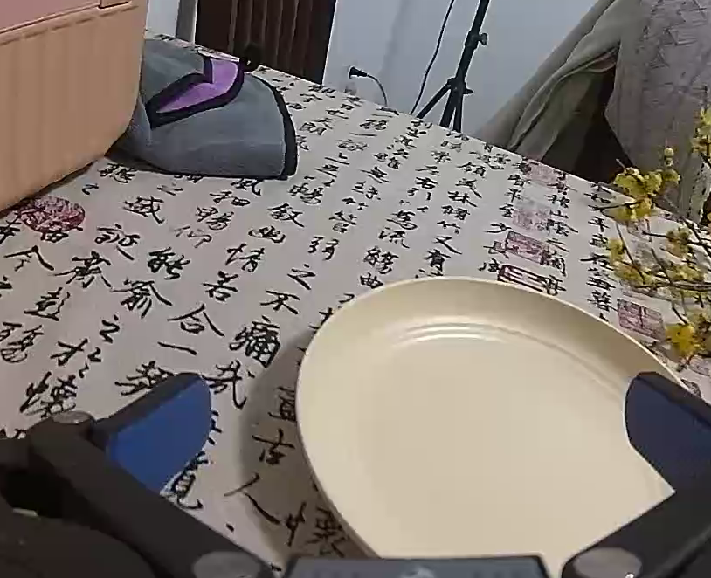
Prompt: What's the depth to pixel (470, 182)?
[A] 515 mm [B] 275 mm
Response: A

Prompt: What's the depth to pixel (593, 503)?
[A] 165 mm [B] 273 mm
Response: B

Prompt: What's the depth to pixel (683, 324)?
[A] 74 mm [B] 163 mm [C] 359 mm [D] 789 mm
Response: C

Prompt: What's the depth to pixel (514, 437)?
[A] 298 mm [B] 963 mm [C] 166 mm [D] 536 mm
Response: A

